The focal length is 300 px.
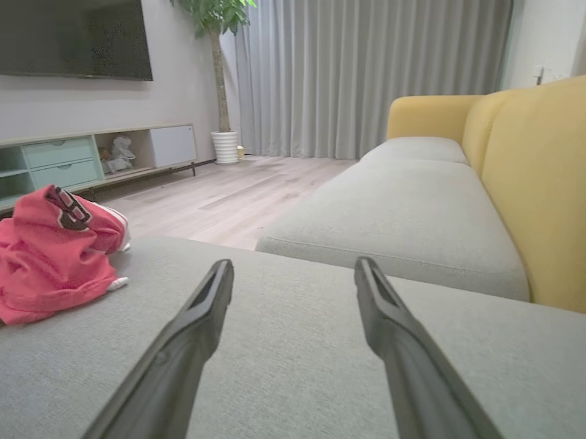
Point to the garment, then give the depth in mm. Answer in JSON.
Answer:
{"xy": [48, 261], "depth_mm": 369}

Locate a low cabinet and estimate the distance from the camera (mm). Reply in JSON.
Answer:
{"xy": [32, 167], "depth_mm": 1779}

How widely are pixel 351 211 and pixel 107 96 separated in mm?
2660

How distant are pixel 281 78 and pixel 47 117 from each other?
260.8 cm

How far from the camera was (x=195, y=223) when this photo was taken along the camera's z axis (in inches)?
68.92

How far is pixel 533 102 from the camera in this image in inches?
33.56

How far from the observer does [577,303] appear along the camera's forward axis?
1.471 feet

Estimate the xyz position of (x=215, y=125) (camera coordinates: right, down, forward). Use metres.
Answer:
(-0.949, -1.136, 3.750)

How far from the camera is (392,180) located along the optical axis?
101.8 cm

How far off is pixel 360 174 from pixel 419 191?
12.28 inches

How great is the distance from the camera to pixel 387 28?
330.1cm

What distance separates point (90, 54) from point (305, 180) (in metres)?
1.91

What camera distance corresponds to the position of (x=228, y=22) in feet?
10.22

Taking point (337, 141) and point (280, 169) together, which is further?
point (337, 141)

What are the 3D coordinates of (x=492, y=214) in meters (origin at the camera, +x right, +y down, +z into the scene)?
(0.514, -0.013, 0.777)

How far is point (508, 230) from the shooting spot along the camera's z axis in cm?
77.1

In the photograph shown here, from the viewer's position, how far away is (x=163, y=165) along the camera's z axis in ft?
8.79

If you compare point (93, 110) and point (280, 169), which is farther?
point (280, 169)

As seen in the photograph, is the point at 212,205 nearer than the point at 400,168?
No
